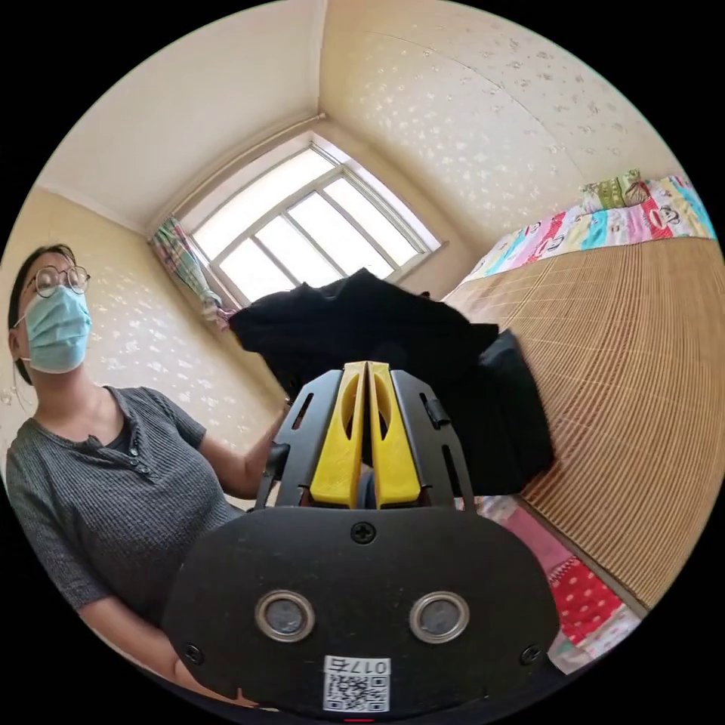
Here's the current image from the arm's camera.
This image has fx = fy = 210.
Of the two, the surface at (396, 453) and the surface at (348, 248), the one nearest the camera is the surface at (396, 453).
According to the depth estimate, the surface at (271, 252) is 1.8 m from the camera.
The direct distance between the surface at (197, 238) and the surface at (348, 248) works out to 1.8 m.
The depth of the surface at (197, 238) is 1.7 m.
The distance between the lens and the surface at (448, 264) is 1.8 m.
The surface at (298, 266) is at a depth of 1.9 m.
